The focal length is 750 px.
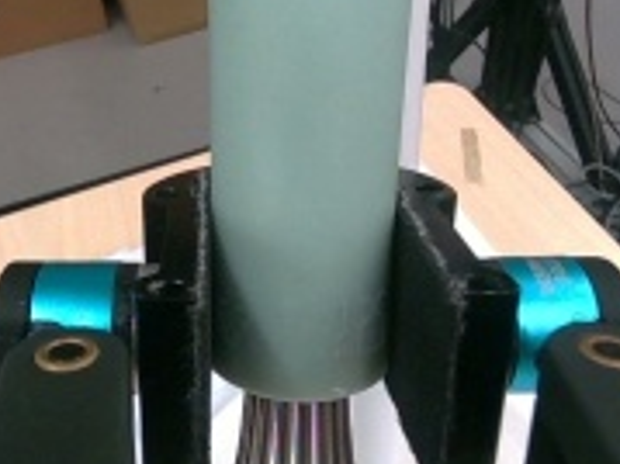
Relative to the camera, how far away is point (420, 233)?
0.300 feet

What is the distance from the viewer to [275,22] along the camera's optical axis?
0.274 ft

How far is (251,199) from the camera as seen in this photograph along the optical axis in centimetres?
9.1

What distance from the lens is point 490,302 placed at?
7.9 cm

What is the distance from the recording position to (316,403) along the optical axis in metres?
0.097

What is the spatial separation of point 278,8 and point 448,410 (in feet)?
0.156

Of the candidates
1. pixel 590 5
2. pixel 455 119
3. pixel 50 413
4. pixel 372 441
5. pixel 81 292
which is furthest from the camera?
pixel 590 5

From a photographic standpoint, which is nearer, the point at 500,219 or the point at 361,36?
the point at 361,36

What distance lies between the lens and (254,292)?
3.69 inches

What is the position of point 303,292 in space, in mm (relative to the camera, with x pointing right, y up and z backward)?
(-1, -7, -93)

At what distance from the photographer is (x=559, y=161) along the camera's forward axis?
1545mm

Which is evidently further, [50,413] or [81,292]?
[81,292]

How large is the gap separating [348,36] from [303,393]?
0.145ft

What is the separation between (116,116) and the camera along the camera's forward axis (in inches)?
65.42

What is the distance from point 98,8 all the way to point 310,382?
195.2 cm

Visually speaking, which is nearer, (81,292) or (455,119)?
(81,292)

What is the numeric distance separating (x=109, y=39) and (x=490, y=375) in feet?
6.335

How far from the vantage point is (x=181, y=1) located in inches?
71.40

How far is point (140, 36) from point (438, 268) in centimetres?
187.2

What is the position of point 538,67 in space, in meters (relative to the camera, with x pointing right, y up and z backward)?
(0.424, 0.311, -1.469)

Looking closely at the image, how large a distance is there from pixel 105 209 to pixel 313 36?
0.524 m

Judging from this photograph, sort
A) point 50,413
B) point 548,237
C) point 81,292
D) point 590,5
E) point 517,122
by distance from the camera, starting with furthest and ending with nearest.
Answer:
point 590,5 → point 517,122 → point 548,237 → point 81,292 → point 50,413

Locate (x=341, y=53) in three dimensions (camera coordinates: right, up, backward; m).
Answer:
(0.003, 0.020, -0.085)
